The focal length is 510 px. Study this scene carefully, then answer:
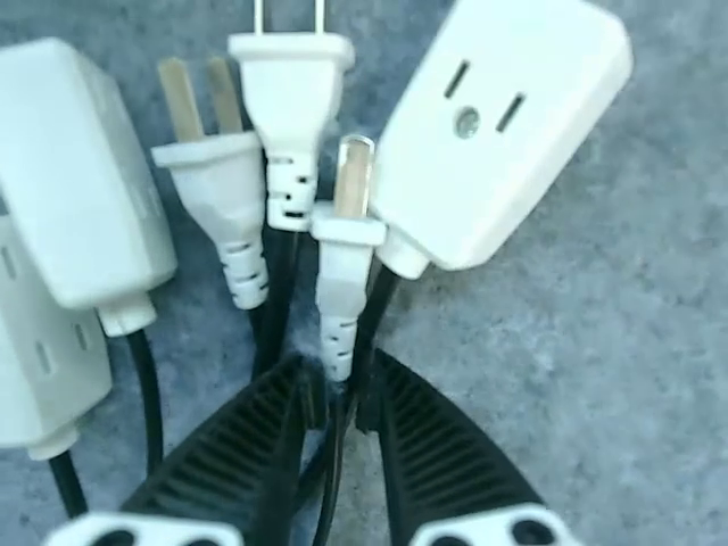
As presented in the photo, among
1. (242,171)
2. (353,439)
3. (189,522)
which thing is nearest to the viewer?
(189,522)

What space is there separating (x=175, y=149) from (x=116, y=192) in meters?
0.014

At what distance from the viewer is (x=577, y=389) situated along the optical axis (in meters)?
0.118

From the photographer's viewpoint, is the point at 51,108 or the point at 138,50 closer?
the point at 51,108

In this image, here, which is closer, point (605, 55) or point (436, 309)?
point (605, 55)

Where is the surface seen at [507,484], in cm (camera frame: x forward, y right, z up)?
(8.5, 2.2, -3.5)

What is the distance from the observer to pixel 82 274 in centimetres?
9.7

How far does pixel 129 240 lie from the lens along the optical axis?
10.0 cm

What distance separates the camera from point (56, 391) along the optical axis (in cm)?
11.1

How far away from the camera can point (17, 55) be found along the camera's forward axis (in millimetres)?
91

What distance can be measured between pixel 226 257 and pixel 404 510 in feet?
0.205

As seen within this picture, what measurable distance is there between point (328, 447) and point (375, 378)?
2.8 cm

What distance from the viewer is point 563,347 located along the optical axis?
116mm

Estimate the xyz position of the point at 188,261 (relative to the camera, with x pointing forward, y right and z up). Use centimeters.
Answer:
(12.4, -4.5, 0.3)

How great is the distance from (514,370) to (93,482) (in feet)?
0.383

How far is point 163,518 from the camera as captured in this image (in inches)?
3.00

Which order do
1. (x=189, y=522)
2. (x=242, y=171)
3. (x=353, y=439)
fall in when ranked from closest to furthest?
(x=189, y=522) → (x=242, y=171) → (x=353, y=439)

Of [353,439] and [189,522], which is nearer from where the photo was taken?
[189,522]

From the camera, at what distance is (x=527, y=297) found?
115 millimetres

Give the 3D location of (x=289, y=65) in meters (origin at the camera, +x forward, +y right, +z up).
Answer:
(0.100, -0.017, 0.040)

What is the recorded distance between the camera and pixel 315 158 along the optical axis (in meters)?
0.108
